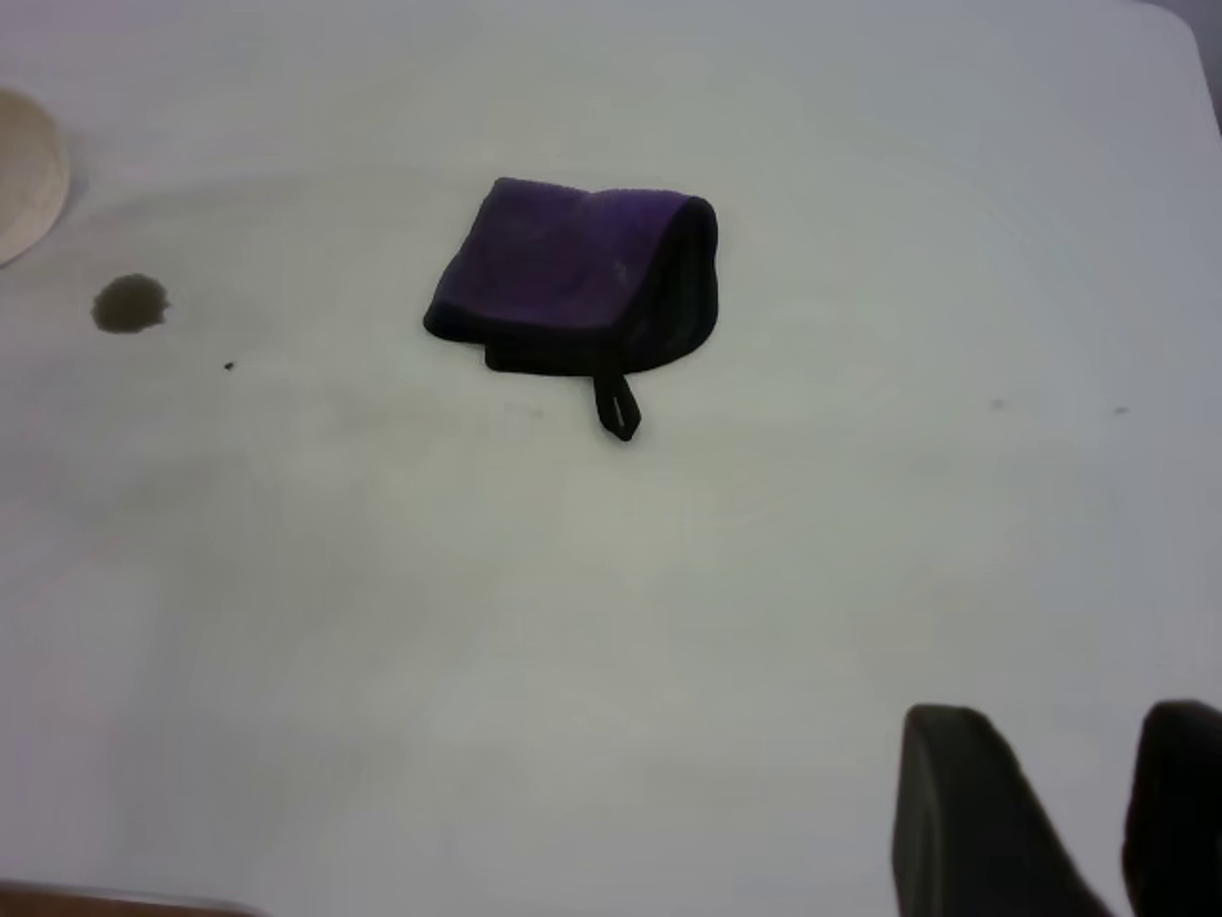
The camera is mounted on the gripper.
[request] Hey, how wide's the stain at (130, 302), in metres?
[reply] Just about 0.036 metres.
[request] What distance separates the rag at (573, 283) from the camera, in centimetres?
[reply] The depth is 57.9 centimetres.
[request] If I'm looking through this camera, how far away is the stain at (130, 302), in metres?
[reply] Estimated at 0.584 metres.
